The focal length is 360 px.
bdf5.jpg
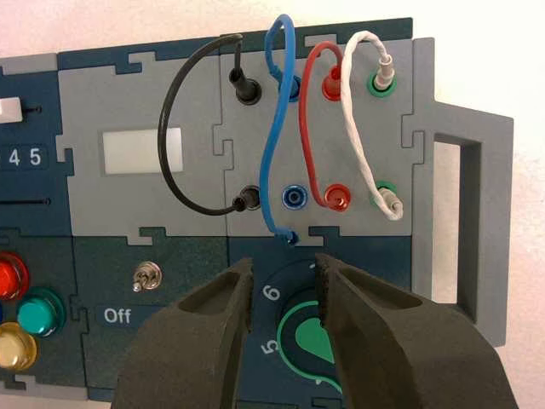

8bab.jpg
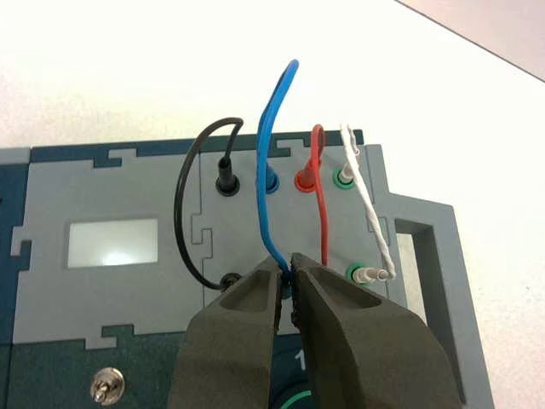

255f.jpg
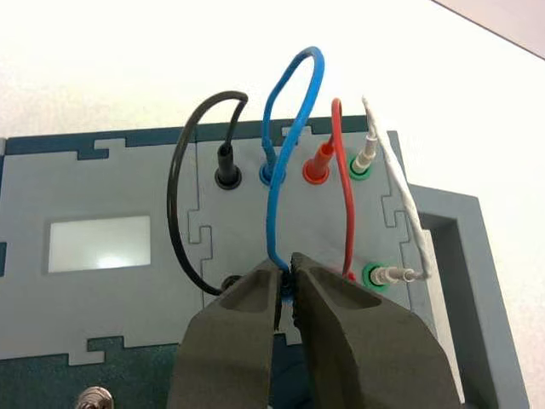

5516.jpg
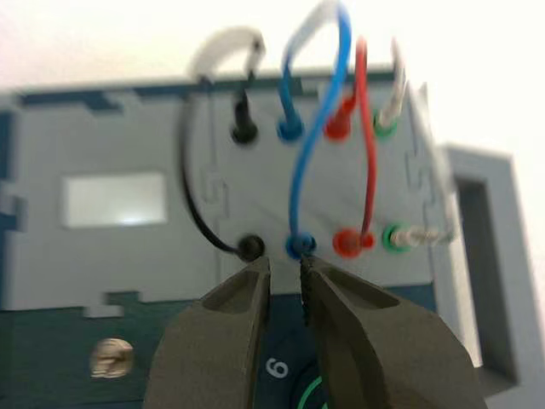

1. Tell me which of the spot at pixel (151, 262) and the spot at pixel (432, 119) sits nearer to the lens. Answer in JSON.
{"answer": "spot at pixel (151, 262)"}
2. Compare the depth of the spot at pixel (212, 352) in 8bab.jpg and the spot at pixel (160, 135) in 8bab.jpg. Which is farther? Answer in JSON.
{"answer": "spot at pixel (160, 135) in 8bab.jpg"}
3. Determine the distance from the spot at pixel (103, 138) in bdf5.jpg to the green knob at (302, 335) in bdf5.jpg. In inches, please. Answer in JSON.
{"answer_in": 6.2}
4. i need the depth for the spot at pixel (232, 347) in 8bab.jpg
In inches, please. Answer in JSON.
{"answer_in": 2.8}
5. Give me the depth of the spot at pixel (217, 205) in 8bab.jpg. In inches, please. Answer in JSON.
{"answer_in": 8.1}
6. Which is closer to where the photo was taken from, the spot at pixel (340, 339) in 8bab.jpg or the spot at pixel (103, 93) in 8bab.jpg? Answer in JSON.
{"answer": "spot at pixel (340, 339) in 8bab.jpg"}
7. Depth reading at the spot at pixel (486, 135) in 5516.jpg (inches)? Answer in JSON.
{"answer_in": 10.8}
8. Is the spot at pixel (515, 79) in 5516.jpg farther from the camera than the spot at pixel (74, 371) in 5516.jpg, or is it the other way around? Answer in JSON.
{"answer": "spot at pixel (515, 79) in 5516.jpg"}
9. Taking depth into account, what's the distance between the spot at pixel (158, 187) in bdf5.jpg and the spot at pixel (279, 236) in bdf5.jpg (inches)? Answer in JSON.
{"answer_in": 3.0}
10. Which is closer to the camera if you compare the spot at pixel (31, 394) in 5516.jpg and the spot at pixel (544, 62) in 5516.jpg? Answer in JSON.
{"answer": "spot at pixel (31, 394) in 5516.jpg"}
